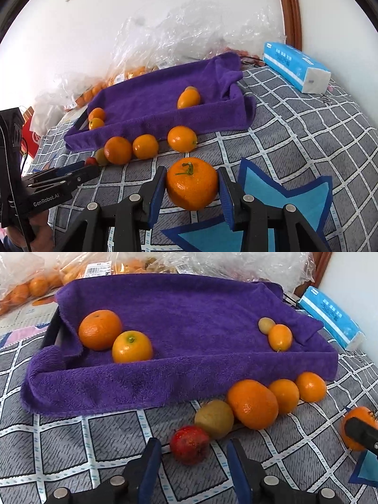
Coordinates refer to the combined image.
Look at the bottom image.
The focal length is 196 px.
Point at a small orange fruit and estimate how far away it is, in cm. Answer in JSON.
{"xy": [280, 337], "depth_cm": 21.0}
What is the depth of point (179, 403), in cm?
14.8
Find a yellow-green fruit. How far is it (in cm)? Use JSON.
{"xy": [214, 418], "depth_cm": 12.4}
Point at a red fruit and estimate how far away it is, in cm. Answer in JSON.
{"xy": [190, 448], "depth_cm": 11.0}
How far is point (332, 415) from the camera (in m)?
0.174
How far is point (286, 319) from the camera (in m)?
0.267
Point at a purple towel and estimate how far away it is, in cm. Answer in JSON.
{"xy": [184, 316], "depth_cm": 23.5}
